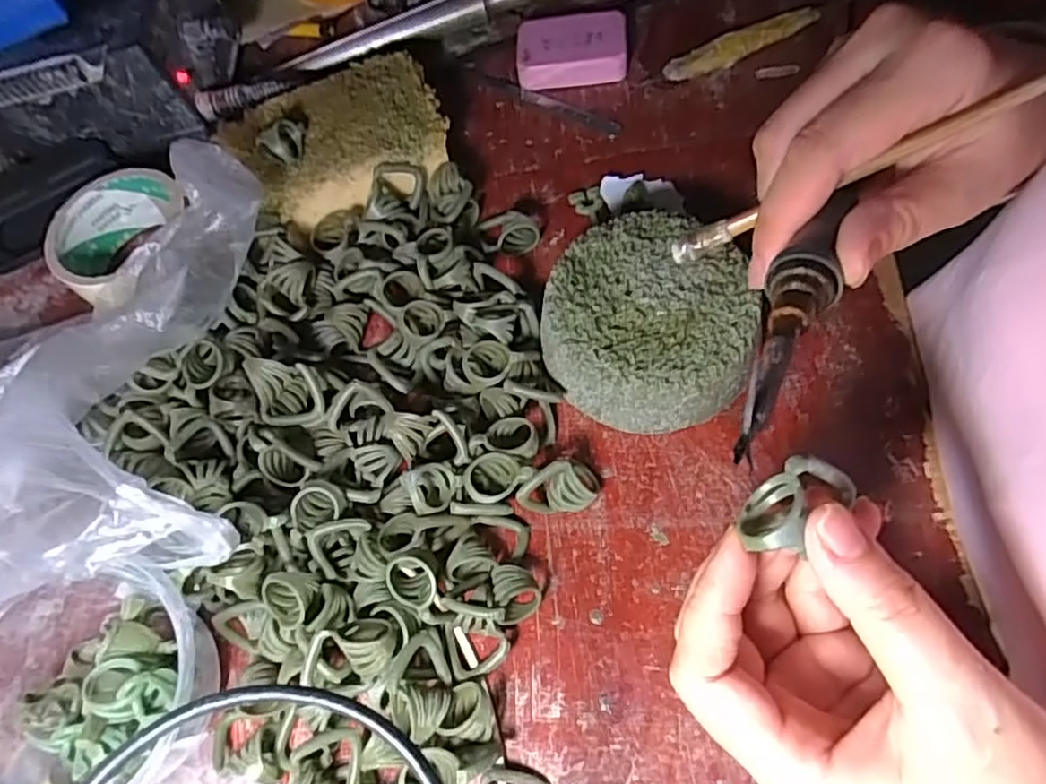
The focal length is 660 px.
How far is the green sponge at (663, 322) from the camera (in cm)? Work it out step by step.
Edges: (650, 210), (650, 435)
Actual size ≈ 11.5 cm
Apparent size = 435 - 210 = 225 px
Depth = focal length · actual size / apparent size = 660 · 11.5 / 225 = 33.7 cm
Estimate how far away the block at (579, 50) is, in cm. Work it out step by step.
Edges: (515, 57), (628, 44)
Actual size ≈ 7.5 cm
Apparent size = √((628 - 515)² + (57 - 44)²) = 114 px
Depth = focal length · actual size / apparent size = 660 · 7.5 / 114 = 43.4 cm
